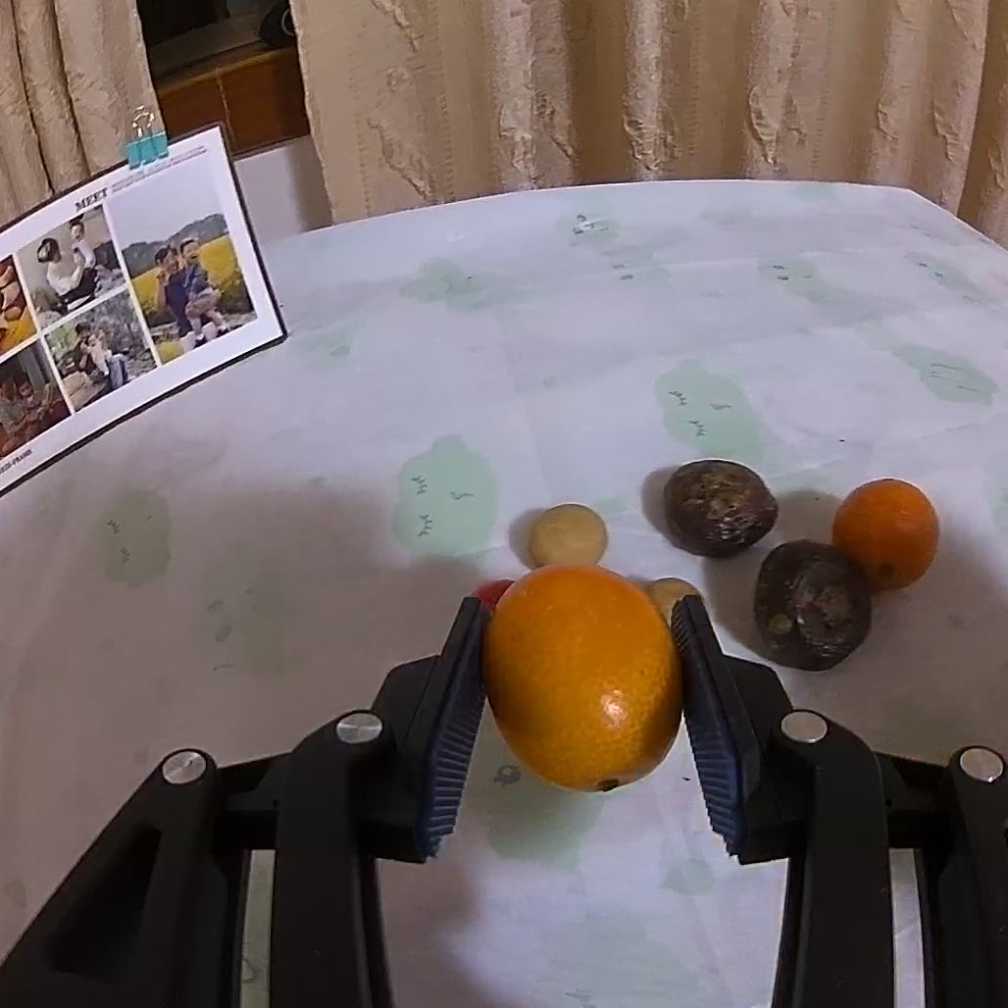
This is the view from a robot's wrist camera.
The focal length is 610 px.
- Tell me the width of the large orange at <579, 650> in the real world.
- Around 3.4 cm, I'd say.
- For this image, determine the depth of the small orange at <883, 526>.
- Depth: 17.9 cm.
